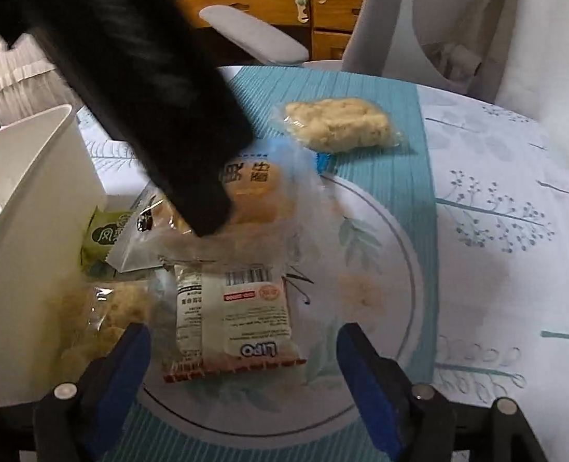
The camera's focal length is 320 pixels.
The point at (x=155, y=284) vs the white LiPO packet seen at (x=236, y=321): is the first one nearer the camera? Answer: no
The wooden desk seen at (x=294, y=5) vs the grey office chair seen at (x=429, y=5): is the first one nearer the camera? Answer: no
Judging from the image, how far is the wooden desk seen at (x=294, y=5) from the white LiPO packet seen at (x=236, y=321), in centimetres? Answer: 100.6
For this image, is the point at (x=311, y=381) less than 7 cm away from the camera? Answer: no
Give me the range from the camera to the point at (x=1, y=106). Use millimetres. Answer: 1166
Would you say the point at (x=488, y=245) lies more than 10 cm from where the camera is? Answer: yes
